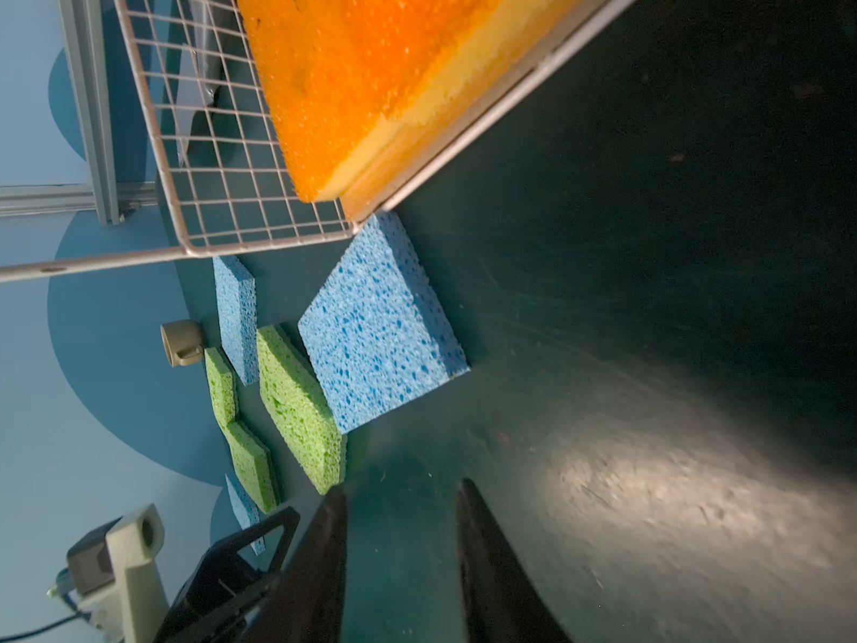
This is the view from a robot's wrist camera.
If the green sponge seen at (289,387) and the blue sponge seen at (382,344) swapped places, would the green sponge seen at (289,387) end up farther from the camera than it is now?
=> No
If the arm jogs its gripper a bit to the right in the camera image, does that move it toward or away from the green sponge seen at (289,387)?
=> Away from
With fake shallow focus locked on the nearest part of the scene, which of the green sponge seen at (289,387) or the blue sponge seen at (382,344) would look crisper?
=> The blue sponge
